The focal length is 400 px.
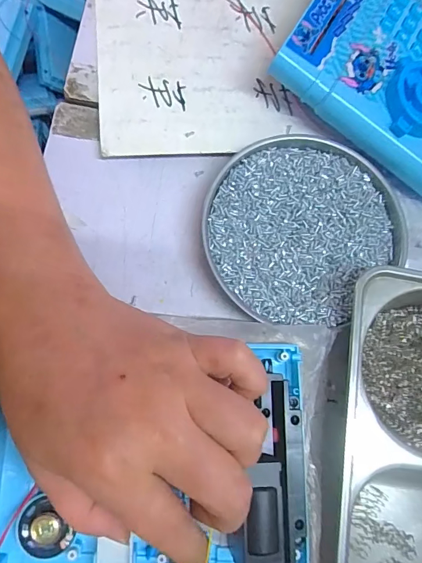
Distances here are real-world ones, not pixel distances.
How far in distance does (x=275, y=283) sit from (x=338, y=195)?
7.9 centimetres

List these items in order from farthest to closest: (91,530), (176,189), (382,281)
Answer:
(176,189) → (382,281) → (91,530)

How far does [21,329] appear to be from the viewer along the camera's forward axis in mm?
177

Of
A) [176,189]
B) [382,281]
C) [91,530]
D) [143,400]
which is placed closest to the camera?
[143,400]

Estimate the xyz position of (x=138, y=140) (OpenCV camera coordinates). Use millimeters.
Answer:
(-52, -101, 288)

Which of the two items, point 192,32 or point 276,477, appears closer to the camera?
point 276,477

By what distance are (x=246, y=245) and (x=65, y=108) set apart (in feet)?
0.552

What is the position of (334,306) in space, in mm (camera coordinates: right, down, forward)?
(81, 16, 264)

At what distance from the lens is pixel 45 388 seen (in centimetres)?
16.7

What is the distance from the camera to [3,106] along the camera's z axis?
0.208 metres

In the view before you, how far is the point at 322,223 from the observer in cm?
27.9

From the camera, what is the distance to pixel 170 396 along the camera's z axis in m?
0.166

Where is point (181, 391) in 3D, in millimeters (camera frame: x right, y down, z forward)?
(-12, 46, 168)

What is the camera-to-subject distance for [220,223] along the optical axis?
10.80 inches

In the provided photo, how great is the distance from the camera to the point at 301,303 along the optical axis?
0.874ft

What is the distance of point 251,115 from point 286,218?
86 millimetres

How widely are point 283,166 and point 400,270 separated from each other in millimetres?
105

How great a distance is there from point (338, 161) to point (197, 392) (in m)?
0.201

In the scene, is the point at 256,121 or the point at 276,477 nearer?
the point at 276,477

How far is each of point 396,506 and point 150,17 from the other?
39.0 cm

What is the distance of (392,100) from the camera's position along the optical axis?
271 mm

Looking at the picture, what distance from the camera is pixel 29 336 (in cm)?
17.6
